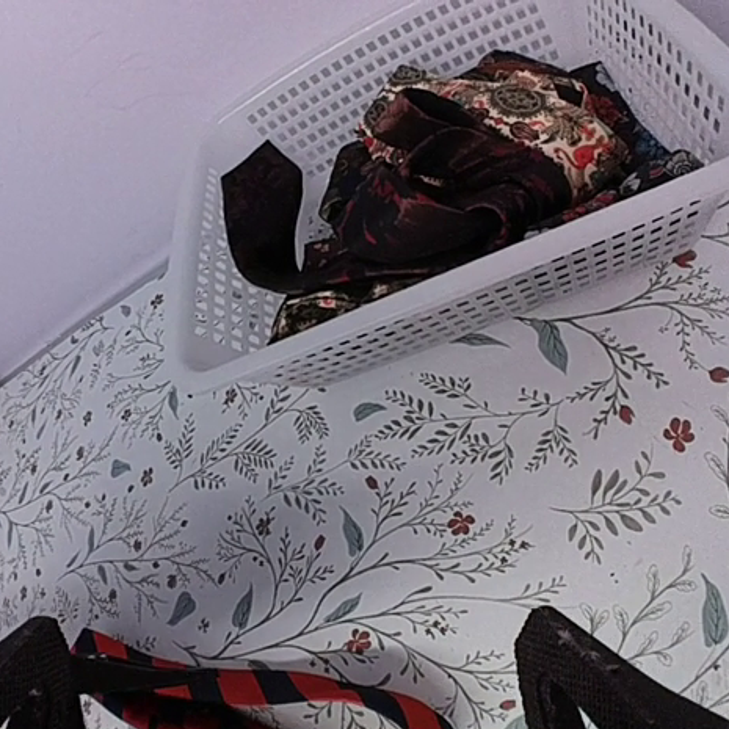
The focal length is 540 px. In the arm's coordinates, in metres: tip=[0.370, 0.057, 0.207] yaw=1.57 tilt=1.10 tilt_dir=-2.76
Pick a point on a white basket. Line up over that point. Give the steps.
White basket: pixel (679, 77)
Going straight down, the gripper lands at: (526, 631)
Offset right in the image: about 0.175 m
Offset up in the image: about 0.229 m
Image right, in the arm's axes = (cos(yaw), sin(yaw)) = (cos(1.57), sin(1.57)) = (0.001, 1.000)
Image up, in the arm's axes = (-sin(yaw), cos(yaw)) = (-1.000, 0.001)
Move = offset right * image right + offset up * image up = 0.175 * (0.001, 1.000) + 0.229 * (-1.000, 0.001) = (-0.229, 0.175) m
Goal = tip + move = (0.370, 0.057) + (-0.229, 0.175) = (0.141, 0.232) m
Length of the move = sqrt((-0.229)^2 + 0.175^2) = 0.288 m
Already lined up (within 0.02 m)? 0.288 >= 0.02, so no
